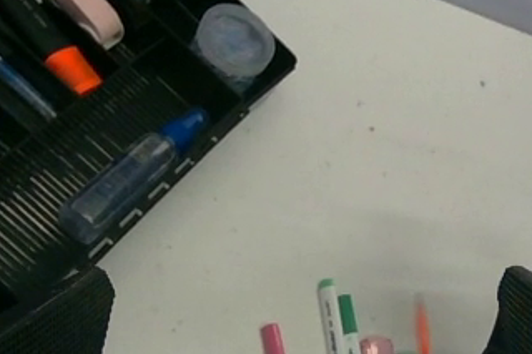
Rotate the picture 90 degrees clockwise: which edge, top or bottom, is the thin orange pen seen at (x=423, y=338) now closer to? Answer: Bottom
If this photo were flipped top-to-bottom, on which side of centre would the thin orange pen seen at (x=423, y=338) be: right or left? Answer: Right
